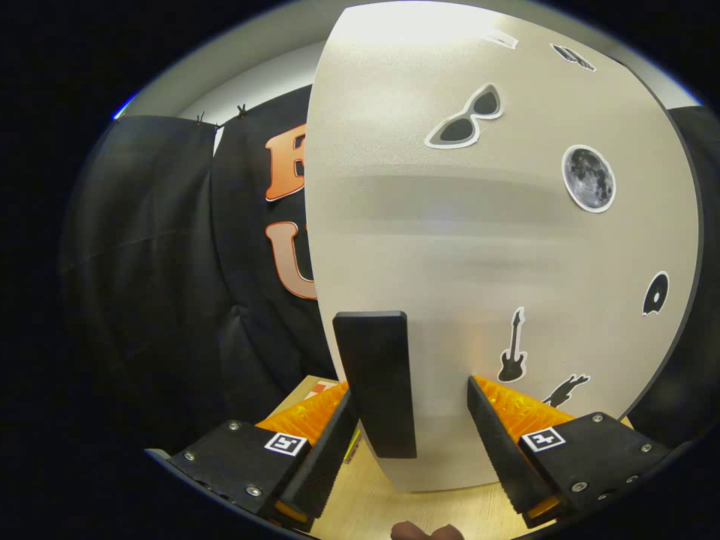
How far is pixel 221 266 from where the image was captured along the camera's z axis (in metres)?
0.879

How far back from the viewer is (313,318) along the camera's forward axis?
0.837 m

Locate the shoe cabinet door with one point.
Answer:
(493, 247)

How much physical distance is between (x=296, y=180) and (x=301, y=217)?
6.02 inches

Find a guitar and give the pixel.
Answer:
(514, 347)

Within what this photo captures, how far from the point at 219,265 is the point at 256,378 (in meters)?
0.547

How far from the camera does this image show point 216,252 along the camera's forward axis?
0.869 metres

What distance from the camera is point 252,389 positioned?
86.2 cm

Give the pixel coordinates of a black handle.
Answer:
(376,382)

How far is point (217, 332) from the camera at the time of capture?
2.712ft

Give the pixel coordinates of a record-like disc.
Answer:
(655, 293)

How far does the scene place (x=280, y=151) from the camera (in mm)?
774

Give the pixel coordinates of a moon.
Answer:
(588, 178)

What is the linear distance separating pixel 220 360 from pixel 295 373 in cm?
33.2

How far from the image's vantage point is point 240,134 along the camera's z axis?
83.5 centimetres

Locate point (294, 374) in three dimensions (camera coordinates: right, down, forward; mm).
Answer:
(-302, 499, 939)

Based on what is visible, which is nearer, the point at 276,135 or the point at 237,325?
the point at 276,135

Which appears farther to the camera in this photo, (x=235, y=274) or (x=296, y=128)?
(x=235, y=274)

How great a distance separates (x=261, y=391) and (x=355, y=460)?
62.6cm

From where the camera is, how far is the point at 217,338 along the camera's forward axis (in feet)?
2.697

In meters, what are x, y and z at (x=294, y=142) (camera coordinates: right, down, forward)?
(-0.259, -0.513, 0.747)
